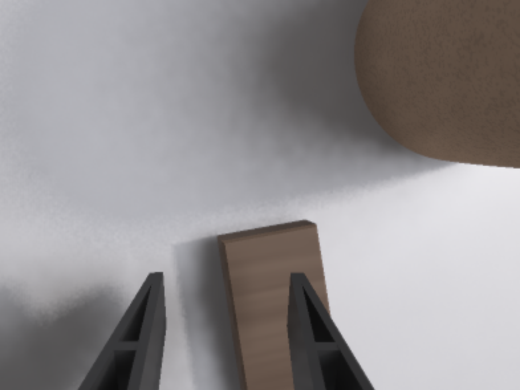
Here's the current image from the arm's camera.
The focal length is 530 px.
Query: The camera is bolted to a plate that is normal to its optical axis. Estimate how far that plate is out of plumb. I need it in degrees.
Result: 78°
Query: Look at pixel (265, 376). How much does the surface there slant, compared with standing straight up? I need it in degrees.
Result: 90°
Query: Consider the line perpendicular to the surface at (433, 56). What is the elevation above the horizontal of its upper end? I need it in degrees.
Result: 1°
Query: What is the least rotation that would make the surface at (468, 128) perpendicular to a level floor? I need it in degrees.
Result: 1°
